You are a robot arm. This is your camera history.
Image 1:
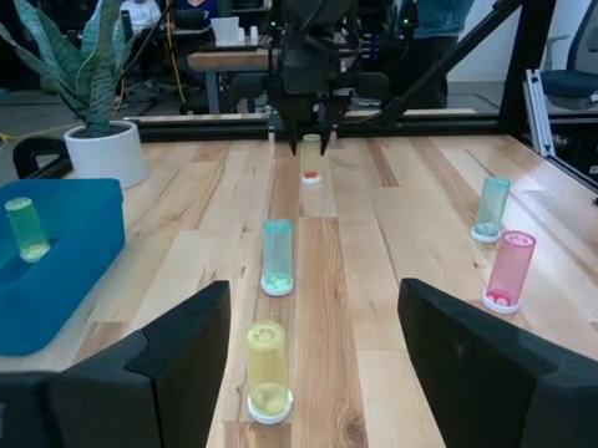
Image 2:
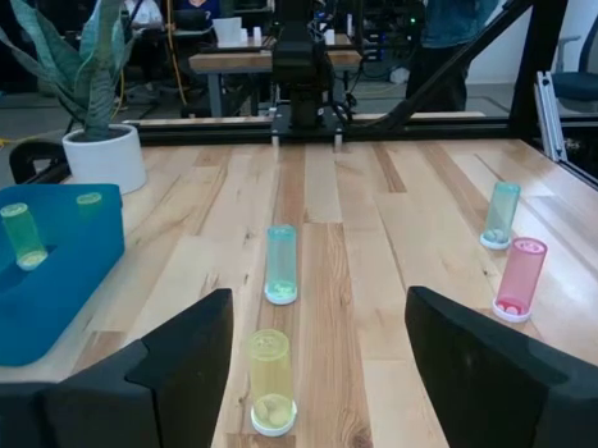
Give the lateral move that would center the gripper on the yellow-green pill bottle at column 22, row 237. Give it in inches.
Maybe 10.2 in to the left.
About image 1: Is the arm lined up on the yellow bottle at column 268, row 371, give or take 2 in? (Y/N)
N
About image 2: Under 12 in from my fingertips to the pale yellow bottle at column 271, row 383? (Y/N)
Y
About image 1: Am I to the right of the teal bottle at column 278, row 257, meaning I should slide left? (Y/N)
Y
